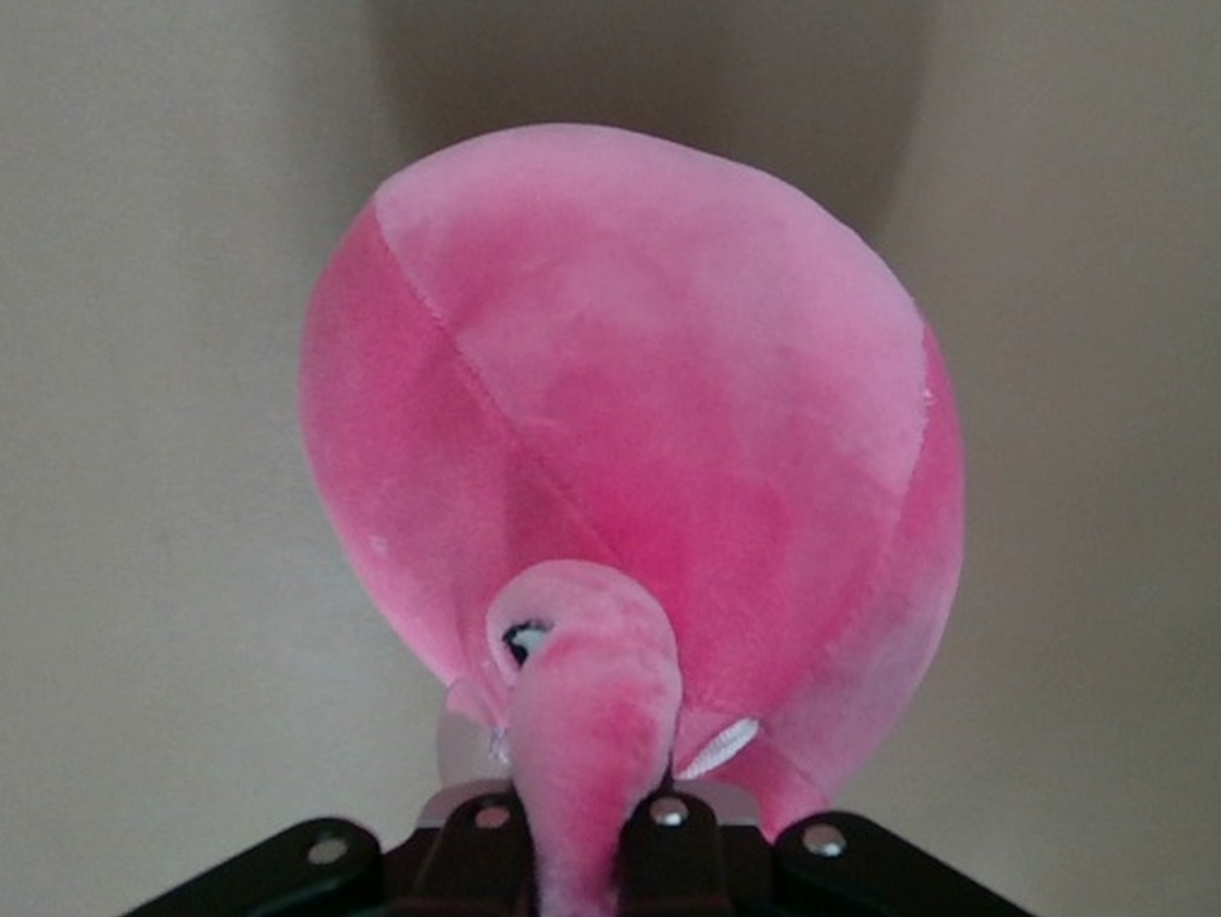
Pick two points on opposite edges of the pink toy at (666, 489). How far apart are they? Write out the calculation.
True size: about 12.4 cm
Endpoints: (393, 624), (937, 357)
Size in the image = sqrt((937 - 393)^2 + (624 - 357)^2) = 606 px
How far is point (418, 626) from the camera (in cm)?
18.1
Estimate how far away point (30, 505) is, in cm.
33.1
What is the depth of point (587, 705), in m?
0.129
